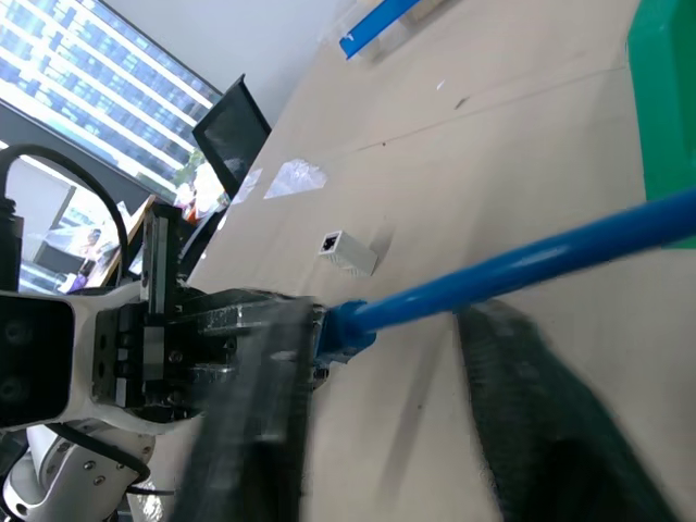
> Estimate how far from the lens the point at (475, 209) is. (in inches)
9.6 inches, roughly.
> From the point at (475, 209), how far is the point at (566, 268)? (in inches)
approx 7.1 inches
> Nearer to camera: the point at (566, 268), or the point at (87, 393)?
The point at (566, 268) is nearer.
> Q: distance between the point at (87, 393) and the point at (384, 119)? (in inches)
13.1 inches
